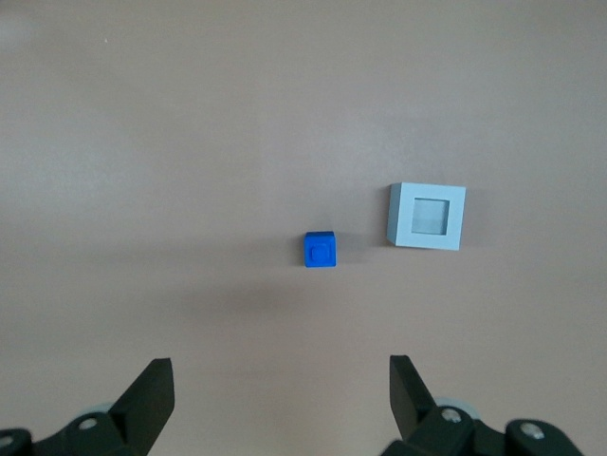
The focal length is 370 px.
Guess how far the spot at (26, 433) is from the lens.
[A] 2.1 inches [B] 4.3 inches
[B] 4.3 inches
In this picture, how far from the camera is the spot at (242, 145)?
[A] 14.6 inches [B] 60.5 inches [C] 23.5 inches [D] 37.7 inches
[C] 23.5 inches
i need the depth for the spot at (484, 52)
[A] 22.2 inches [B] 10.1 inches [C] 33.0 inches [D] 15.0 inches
[A] 22.2 inches
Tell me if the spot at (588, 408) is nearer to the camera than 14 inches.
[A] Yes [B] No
[B] No
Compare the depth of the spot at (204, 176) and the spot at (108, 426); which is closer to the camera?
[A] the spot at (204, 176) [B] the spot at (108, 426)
[B] the spot at (108, 426)
